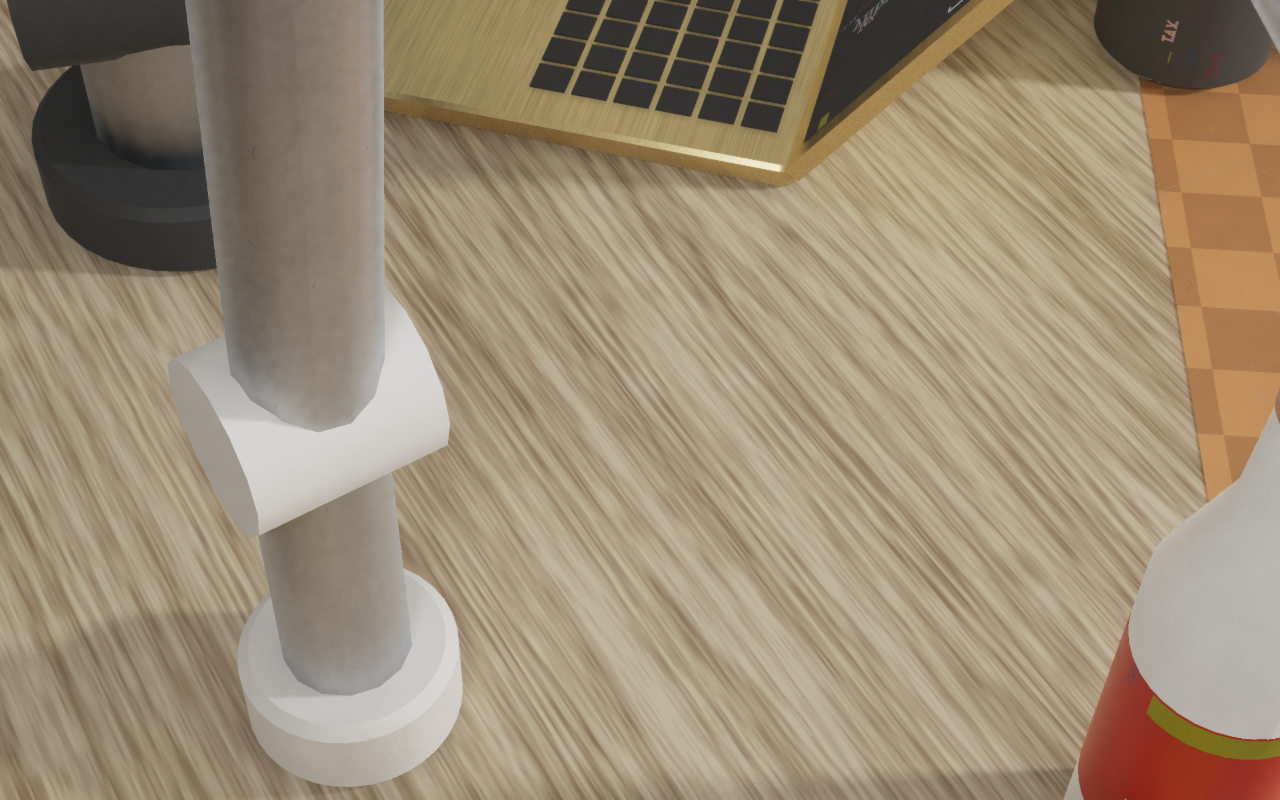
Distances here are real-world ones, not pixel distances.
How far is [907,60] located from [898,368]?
4.81 inches

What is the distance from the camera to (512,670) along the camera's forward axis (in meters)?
0.68

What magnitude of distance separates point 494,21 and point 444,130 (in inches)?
2.58

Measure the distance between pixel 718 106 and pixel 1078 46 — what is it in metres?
0.18

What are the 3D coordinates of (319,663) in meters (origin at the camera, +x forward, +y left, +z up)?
(0.615, 0.100, -0.082)

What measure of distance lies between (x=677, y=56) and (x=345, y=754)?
383mm

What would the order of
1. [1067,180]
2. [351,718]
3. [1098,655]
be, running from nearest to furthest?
[351,718]
[1098,655]
[1067,180]

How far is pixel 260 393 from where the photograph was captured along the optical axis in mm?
517

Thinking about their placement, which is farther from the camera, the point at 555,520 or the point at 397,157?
the point at 397,157

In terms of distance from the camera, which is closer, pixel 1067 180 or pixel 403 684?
pixel 403 684

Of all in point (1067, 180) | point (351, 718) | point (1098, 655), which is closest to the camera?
point (351, 718)

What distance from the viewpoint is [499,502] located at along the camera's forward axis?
2.381 ft

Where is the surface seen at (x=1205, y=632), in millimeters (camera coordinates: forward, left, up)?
(515, -148, -61)

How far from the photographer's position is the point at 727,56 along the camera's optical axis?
0.88 m

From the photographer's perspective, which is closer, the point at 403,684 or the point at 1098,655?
the point at 403,684

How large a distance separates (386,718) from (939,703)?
0.19 meters

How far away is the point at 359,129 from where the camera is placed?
1.443ft

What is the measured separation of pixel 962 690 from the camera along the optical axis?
0.68 meters

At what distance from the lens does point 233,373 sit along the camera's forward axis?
1.713ft

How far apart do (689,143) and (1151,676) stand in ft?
1.23

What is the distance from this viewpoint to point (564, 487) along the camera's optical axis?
731 mm

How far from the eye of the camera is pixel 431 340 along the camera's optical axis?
30.65 inches

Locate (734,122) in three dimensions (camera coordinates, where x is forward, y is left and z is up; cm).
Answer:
(85.0, -4.1, 12.0)
